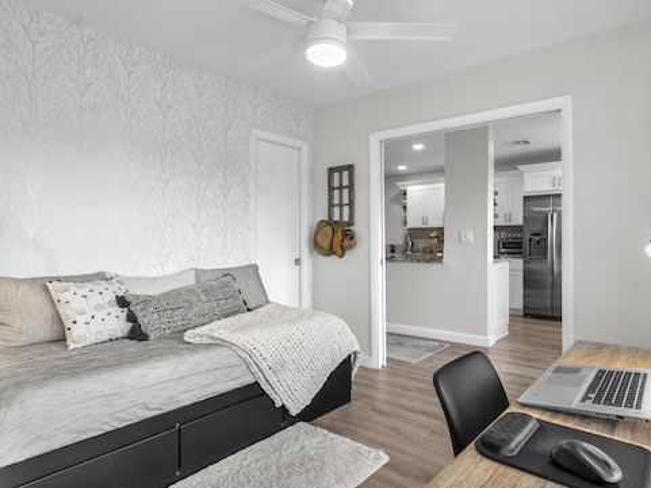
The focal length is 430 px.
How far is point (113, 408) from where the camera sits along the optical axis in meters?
1.89

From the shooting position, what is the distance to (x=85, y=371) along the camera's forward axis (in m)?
1.92

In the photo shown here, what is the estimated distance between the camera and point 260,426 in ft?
8.22

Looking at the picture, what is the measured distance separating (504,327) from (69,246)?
4.55 meters

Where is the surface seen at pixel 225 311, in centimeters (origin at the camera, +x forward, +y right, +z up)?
(292, -67, -46)

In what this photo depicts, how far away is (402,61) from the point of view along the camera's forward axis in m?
3.22

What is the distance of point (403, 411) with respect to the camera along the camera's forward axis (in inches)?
114

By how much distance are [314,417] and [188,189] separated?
75.7 inches

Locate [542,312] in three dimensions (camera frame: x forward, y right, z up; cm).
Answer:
(601, 311, -99)

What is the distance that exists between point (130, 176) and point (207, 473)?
198cm

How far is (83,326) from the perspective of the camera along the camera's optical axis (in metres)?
2.38

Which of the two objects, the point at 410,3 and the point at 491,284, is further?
the point at 491,284

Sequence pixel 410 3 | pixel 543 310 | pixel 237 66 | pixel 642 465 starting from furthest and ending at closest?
pixel 543 310, pixel 237 66, pixel 410 3, pixel 642 465

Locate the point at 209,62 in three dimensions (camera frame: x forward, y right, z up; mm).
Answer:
(3346, -889, 1393)

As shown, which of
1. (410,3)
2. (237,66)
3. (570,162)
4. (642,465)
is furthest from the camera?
(237,66)

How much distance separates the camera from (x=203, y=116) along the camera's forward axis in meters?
3.47

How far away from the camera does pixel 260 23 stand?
2686 mm

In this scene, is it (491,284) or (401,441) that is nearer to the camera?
(401,441)

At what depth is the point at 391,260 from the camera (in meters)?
5.46

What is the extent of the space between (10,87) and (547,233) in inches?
240

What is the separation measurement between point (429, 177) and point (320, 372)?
19.3 ft

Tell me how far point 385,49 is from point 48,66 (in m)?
2.13
